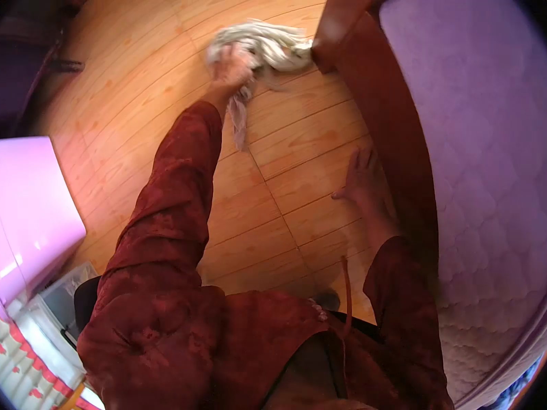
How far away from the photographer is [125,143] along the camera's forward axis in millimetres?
484

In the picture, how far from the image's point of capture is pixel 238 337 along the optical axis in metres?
0.20

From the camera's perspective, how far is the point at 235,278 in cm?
58.4

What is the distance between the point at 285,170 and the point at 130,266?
0.43 meters

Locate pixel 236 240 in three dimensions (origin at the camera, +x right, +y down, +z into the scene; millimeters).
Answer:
(-102, 99, 570)

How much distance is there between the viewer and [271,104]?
0.47m

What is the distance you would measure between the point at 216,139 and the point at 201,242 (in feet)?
0.51

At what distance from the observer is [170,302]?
0.390ft

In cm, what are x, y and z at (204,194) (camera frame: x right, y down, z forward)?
(-8.3, -1.2, 24.4)

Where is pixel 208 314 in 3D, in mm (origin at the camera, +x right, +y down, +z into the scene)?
(-52, 89, 149)

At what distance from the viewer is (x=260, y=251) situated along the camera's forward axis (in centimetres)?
56.6

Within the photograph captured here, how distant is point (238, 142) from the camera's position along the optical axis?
0.48 m

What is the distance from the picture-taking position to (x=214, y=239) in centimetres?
57.5

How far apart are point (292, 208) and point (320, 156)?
0.502ft

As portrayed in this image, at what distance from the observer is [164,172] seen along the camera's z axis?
0.20 metres

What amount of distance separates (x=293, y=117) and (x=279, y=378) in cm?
51.0
